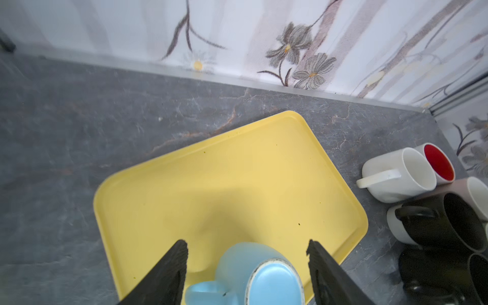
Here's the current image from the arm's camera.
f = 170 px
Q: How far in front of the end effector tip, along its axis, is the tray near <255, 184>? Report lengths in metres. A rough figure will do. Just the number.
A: 0.18
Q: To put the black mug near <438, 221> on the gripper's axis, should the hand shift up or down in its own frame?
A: down
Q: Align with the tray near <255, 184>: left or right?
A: right
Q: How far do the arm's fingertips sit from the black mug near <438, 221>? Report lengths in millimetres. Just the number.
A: 359
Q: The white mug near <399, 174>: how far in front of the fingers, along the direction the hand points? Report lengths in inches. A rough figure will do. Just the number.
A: 8
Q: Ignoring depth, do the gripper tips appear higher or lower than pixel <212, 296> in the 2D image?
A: Higher
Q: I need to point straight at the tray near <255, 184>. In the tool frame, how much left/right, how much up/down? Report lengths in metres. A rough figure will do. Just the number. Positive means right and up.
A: 0.01, -0.09
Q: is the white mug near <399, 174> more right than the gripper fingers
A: Yes
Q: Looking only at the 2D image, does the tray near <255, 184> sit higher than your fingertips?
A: Yes
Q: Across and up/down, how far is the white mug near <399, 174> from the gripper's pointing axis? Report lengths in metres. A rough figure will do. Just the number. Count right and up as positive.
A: 0.28, -0.09
